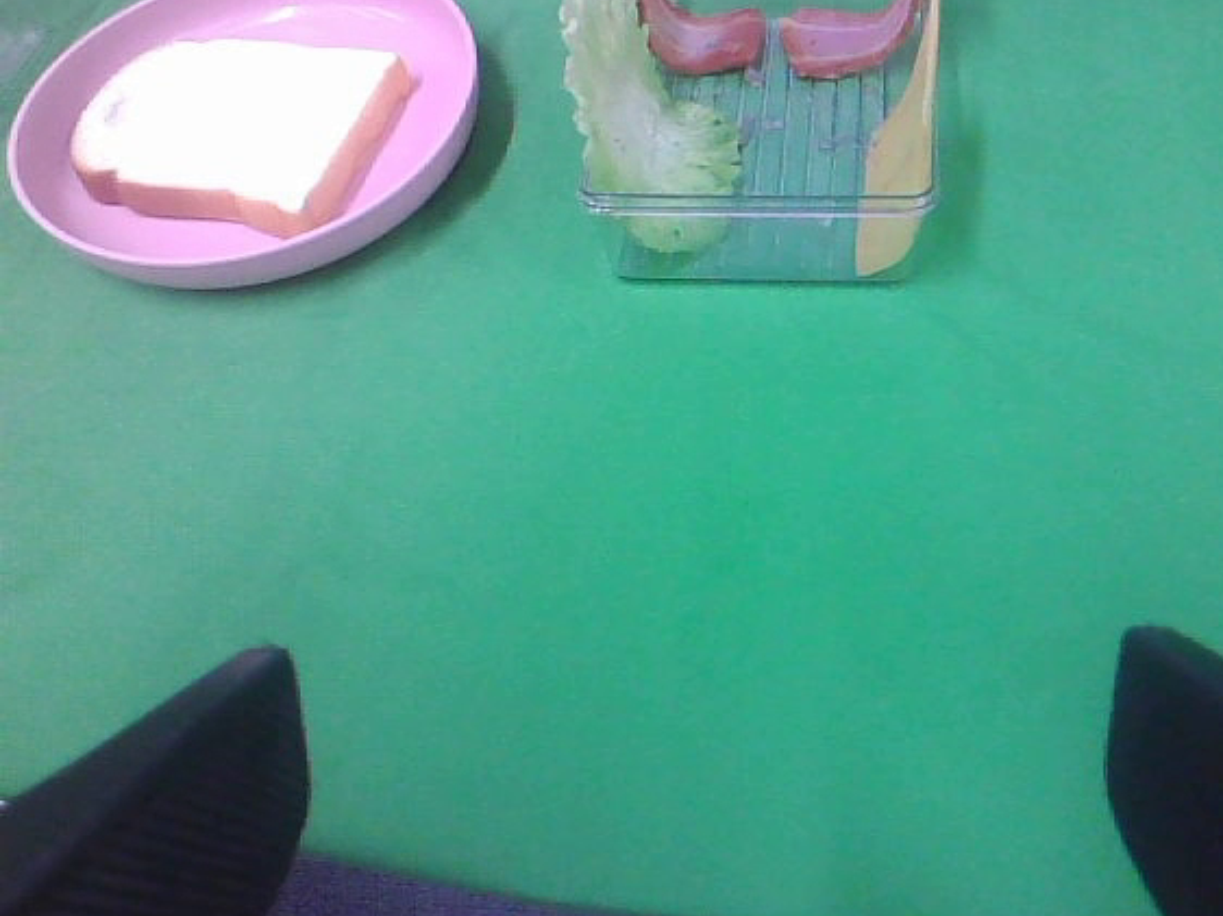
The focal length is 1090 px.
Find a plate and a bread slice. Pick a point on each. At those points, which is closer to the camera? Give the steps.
Plate: pixel (316, 1), depth ≈ 54.3 cm
Bread slice: pixel (249, 131), depth ≈ 46.6 cm
Comparison: 46.6 < 54.3
Closer to the camera: bread slice
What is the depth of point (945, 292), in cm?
41.2
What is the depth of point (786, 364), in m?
0.402
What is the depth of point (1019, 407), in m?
0.380
